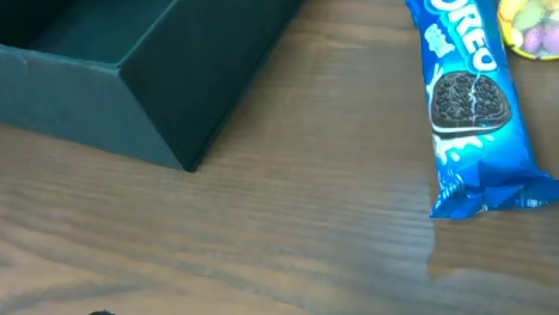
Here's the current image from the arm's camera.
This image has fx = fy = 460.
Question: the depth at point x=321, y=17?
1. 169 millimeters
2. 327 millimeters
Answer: 2

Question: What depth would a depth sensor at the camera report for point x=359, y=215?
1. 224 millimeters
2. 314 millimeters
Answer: 1

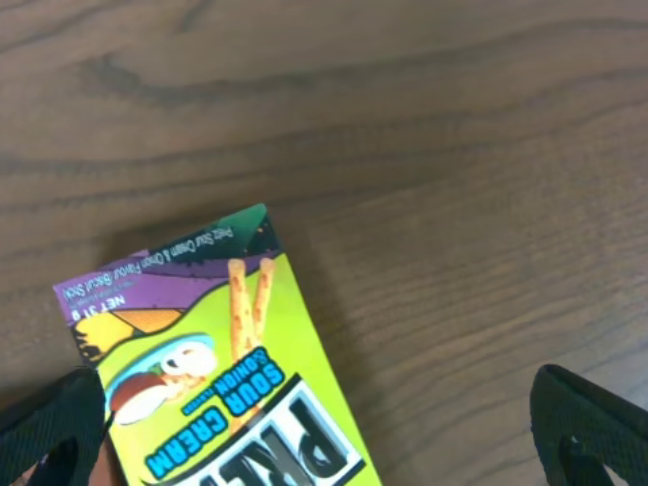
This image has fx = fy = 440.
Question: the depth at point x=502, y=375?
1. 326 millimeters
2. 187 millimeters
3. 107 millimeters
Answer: 2

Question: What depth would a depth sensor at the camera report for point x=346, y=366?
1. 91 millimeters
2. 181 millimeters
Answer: 2

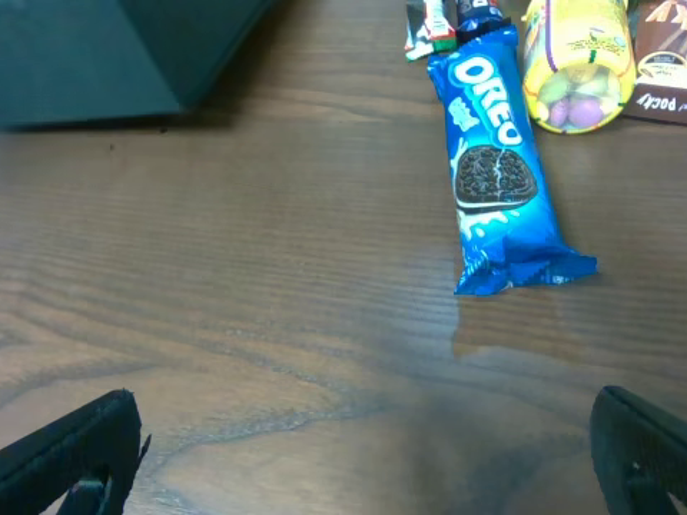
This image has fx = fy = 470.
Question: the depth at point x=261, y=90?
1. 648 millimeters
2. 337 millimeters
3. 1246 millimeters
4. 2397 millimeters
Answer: 2

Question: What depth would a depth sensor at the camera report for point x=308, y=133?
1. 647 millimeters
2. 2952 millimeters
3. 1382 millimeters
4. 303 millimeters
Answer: 4

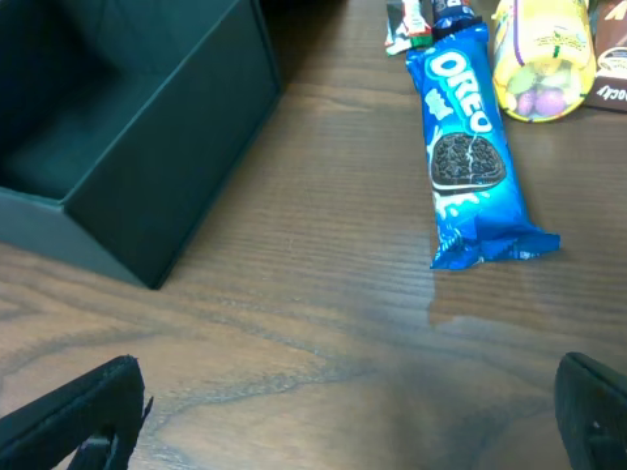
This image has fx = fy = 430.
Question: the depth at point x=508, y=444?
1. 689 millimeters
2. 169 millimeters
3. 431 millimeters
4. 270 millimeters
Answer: 2

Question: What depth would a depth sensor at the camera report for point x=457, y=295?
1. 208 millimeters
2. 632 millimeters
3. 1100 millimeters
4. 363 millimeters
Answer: 1

